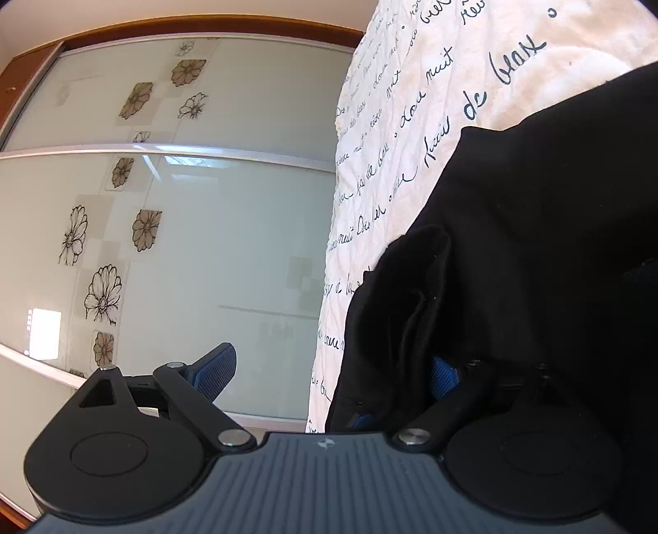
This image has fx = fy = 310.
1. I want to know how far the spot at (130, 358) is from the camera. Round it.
70 centimeters
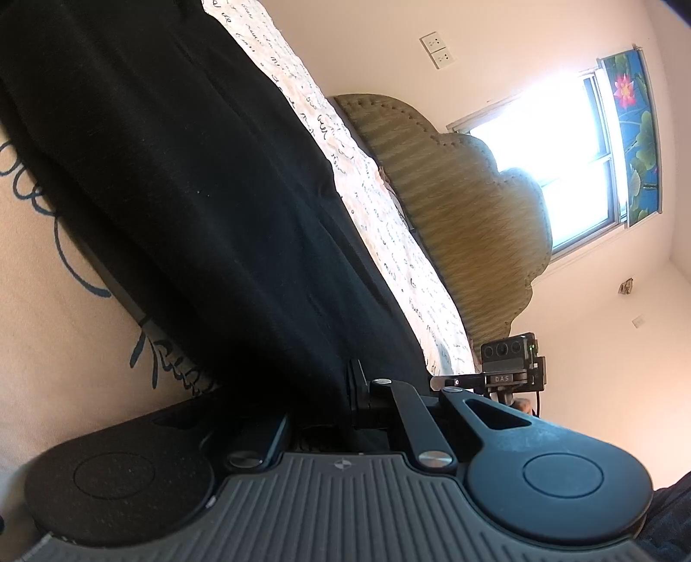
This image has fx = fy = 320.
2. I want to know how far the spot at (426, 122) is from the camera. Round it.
124 centimeters
